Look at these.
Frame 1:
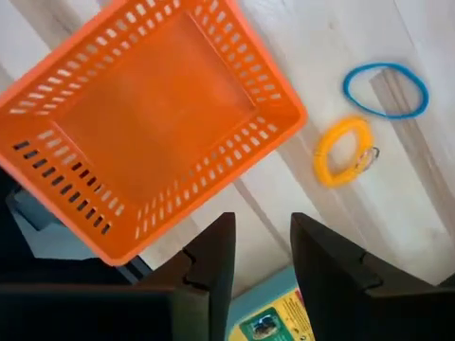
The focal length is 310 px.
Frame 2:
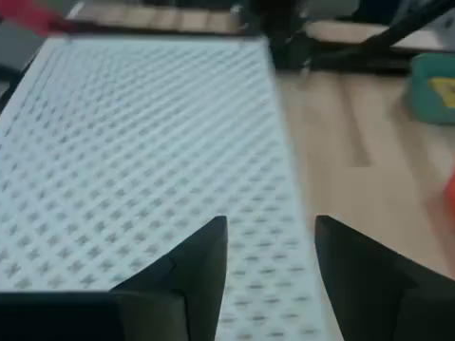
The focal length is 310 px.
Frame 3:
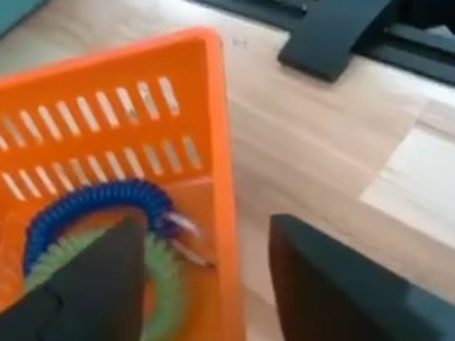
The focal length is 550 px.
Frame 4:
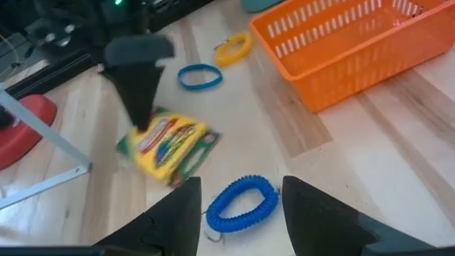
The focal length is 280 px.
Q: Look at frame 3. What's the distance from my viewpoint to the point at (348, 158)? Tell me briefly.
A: Estimated at 7.6 in.
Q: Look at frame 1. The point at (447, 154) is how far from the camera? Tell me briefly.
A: Close to 10.4 in.
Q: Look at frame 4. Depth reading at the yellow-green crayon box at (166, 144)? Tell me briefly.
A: I'd say 11.3 in.
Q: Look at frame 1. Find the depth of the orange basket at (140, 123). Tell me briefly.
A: Looks like 8.9 in.
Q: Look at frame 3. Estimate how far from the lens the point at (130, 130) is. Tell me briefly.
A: The camera is 7.1 in from the point at (130, 130).
